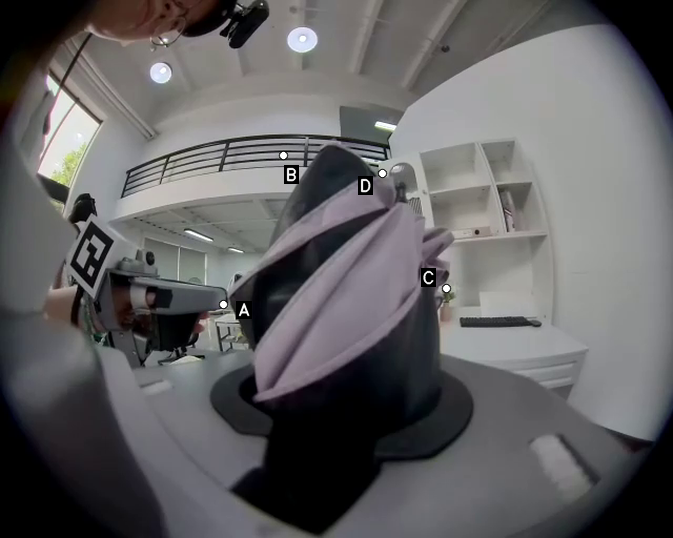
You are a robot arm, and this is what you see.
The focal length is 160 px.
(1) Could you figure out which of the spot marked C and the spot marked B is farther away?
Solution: the spot marked B
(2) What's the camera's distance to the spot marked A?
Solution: ~15.8 centimeters
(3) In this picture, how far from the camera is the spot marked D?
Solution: ~100.5 centimeters
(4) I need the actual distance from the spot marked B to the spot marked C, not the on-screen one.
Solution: ~293.7 centimeters
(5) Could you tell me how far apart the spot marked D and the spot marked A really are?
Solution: ~117.7 centimeters
